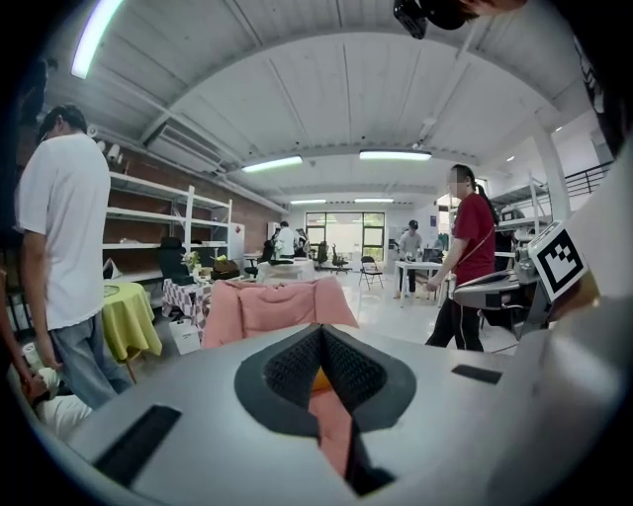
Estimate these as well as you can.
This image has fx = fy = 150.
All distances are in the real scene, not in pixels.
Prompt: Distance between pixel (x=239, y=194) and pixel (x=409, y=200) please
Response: 18.5 feet.

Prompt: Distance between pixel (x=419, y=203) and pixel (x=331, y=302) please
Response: 19.5 feet.

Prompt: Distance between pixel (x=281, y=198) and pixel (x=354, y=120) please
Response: 11.8 feet.

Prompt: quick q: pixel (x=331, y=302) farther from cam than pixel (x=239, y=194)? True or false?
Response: False.

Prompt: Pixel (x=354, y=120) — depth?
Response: 5.7 feet.

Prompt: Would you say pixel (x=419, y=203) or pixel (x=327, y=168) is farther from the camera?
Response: Pixel (x=419, y=203).

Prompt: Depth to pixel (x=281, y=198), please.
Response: 15.9 feet.

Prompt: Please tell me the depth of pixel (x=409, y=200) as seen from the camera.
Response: 15.6 feet.

